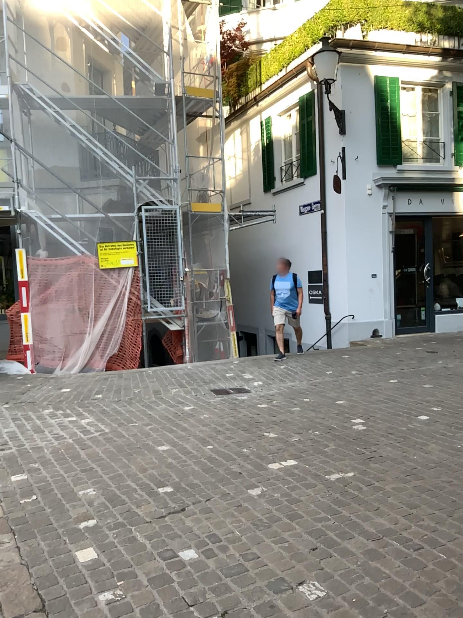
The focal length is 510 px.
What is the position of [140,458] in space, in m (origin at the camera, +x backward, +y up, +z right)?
(-3.89, -1.18, -0.69)

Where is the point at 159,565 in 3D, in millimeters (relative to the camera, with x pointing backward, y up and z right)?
(-2402, -1226, -333)

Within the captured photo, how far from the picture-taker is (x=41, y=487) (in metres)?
3.40

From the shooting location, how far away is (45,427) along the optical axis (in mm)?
4895

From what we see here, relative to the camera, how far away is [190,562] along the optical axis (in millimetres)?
2408

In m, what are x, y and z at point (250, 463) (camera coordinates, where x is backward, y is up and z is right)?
(-3.68, -1.15, 0.15)

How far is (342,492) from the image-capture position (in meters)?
3.11

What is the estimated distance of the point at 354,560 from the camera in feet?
7.73

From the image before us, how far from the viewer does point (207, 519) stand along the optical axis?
284cm

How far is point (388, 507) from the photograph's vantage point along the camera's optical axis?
9.45 feet

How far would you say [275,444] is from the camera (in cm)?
411

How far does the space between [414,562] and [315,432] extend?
2.11 metres

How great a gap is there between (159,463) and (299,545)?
4.98 feet

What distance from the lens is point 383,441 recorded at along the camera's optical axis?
13.3ft
